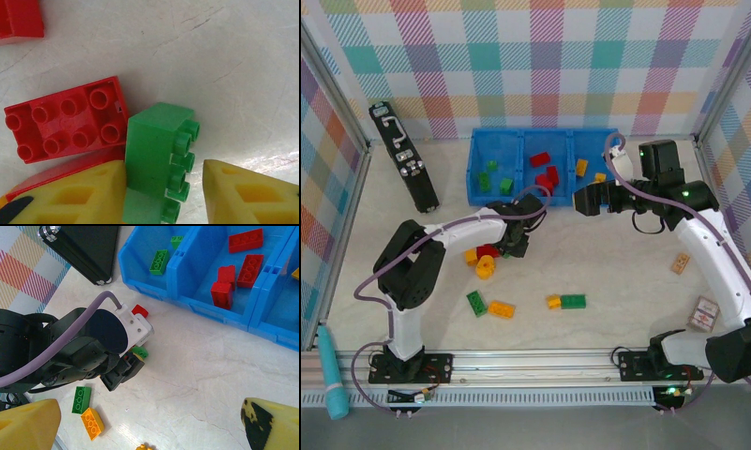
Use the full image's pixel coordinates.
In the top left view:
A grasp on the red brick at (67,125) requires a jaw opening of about 3.1 cm.
